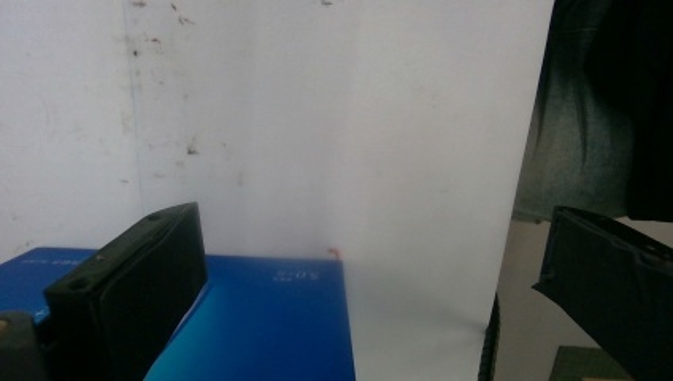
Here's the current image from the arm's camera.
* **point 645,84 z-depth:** 335 millimetres
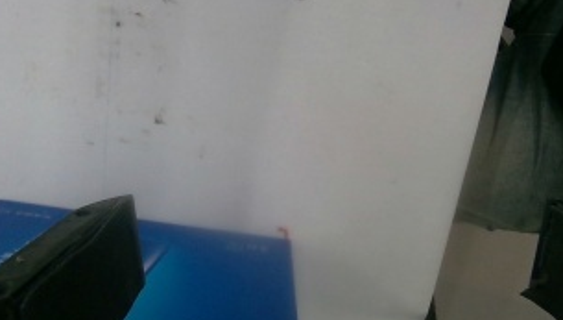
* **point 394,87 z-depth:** 322 millimetres
